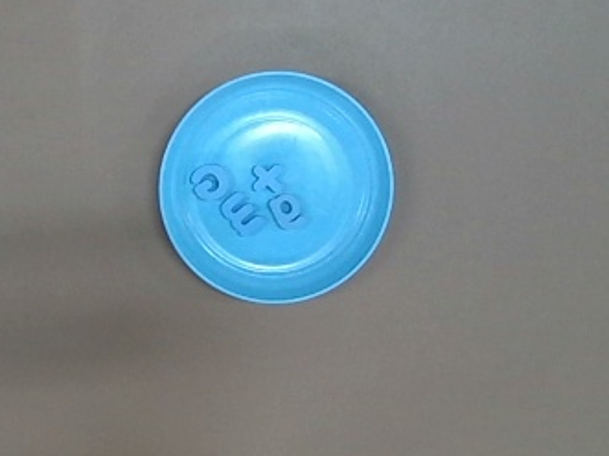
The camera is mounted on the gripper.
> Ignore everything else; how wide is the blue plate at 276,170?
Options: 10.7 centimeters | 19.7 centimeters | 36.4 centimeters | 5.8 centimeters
19.7 centimeters
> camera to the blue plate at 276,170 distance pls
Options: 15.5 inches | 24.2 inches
24.2 inches
